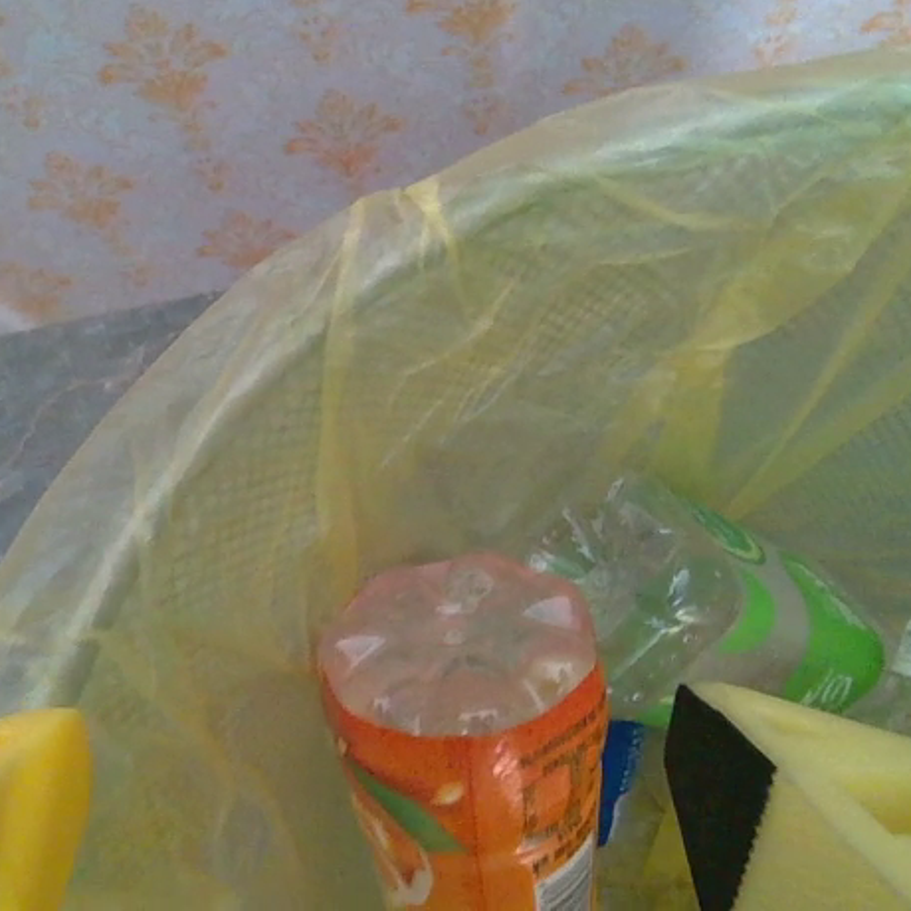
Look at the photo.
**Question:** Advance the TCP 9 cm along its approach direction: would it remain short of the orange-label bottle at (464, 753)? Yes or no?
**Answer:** No.

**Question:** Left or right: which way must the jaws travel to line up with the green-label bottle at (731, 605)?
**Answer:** right

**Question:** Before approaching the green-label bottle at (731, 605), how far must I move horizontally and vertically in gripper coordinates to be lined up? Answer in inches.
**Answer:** 3.6 right / 2.1 down

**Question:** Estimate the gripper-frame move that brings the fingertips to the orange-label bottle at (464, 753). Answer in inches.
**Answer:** 0.7 right / 1.8 down / 1.5 forward

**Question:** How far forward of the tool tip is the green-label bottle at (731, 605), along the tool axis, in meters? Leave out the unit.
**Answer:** 0.092

